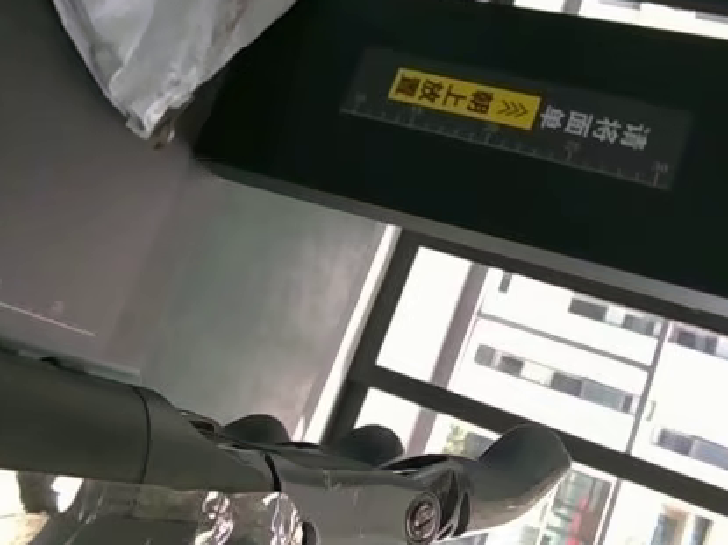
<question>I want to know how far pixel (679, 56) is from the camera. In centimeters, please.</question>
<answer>It's about 40.4 cm away.</answer>
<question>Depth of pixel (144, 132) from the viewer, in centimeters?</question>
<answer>Its depth is about 43.3 cm.</answer>
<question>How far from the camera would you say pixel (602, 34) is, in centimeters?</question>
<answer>Close to 42.2 cm.</answer>
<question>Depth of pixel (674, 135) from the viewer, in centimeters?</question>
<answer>Depth: 39.4 cm.</answer>
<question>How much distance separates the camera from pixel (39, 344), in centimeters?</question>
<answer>41.8 cm.</answer>
